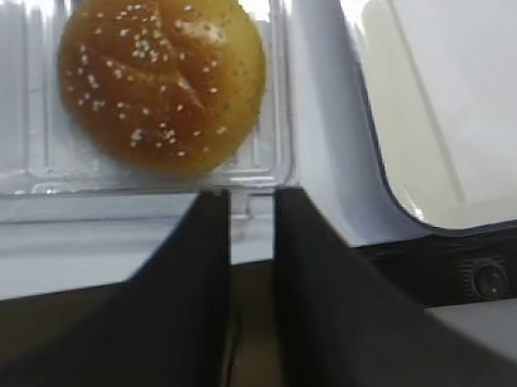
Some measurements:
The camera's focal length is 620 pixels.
The sesame bun @ column 162, row 68 is positioned to the gripper's left.
The sesame bun @ column 162, row 68 is at a depth of 0.251 m.
